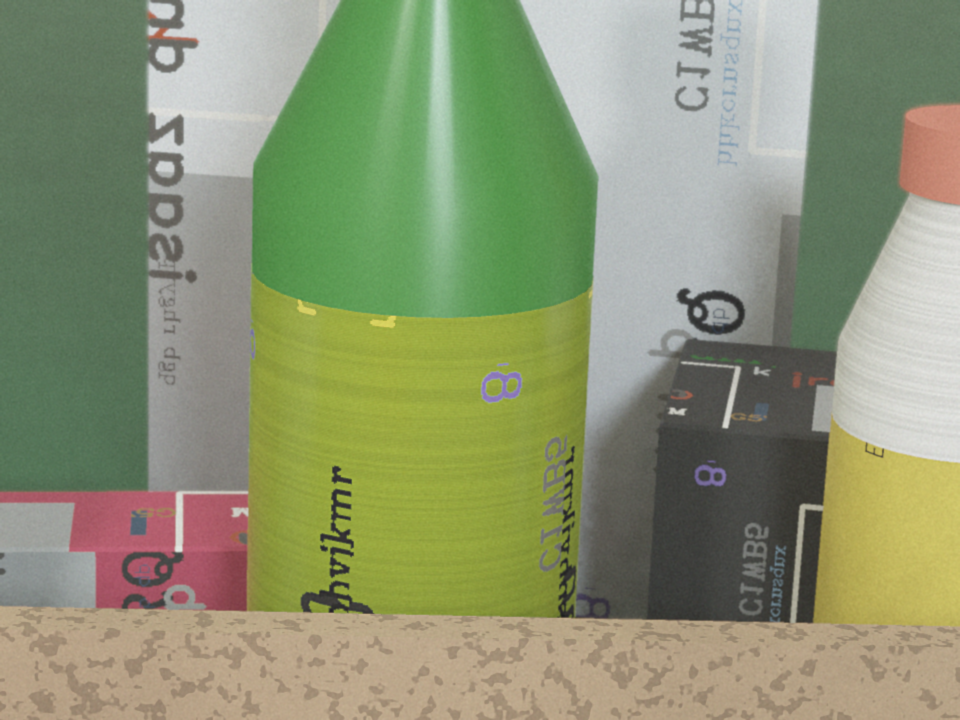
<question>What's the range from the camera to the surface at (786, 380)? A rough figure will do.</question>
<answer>546 mm</answer>
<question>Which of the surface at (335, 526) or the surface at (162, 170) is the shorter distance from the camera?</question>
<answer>The surface at (335, 526)</answer>
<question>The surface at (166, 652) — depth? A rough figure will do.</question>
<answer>399 mm</answer>
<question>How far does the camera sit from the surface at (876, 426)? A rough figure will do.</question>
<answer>461 mm</answer>
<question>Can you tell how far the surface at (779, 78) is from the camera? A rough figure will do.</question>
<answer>555 mm</answer>
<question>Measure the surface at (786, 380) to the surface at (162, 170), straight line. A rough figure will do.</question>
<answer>155 mm</answer>
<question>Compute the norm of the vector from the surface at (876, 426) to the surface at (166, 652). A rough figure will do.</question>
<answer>144 mm</answer>
